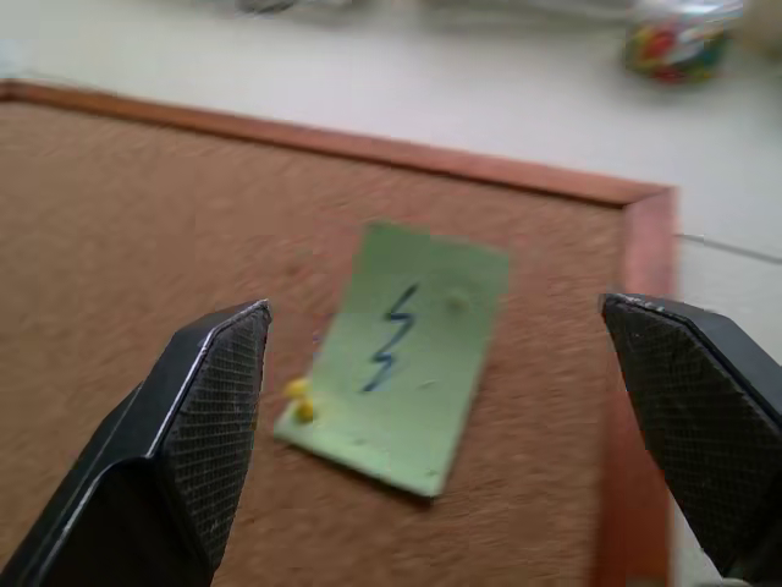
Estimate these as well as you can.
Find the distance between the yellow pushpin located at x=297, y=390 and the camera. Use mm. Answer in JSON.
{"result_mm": 148}
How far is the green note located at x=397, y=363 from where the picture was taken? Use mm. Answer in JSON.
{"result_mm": 154}
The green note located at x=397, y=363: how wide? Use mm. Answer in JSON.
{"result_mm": 51}
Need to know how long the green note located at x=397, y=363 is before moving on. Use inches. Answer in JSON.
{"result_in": 2.9}
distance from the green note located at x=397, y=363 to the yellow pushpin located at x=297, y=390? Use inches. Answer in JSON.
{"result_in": 1.3}
